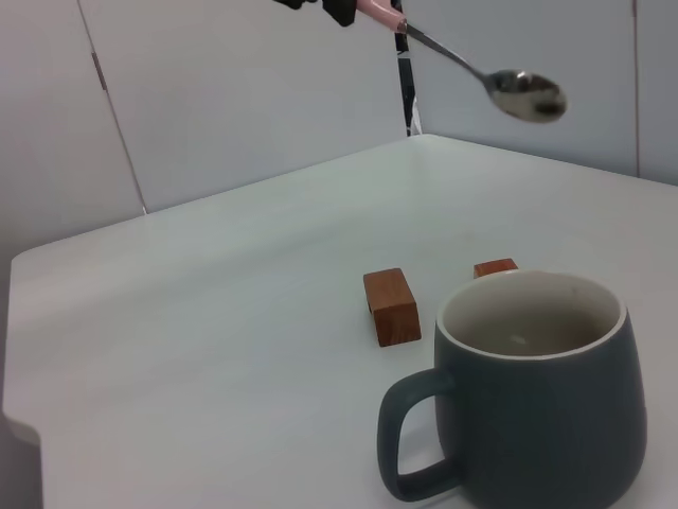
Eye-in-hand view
> If this photo were printed on thin paper and held up to a light, would the cup look to the right or left of the block at [392, 302] when seen from the back?
left
> Reading the photo row by row from the bottom, which of the cup or the block at [392, 302] would you reach first?
the cup
> Someone ordered these by distance from the lens, farthest first: the cup, then the block at [392, 302]. Is that correct or wrong?
wrong
> With two side-by-side cameras at this spot, which would have the bigger pixel offset between views: the cup or the block at [392, 302]?
the cup
> Moving a pointer leftward across the image, is the cup reached after the block at [392, 302]?
no
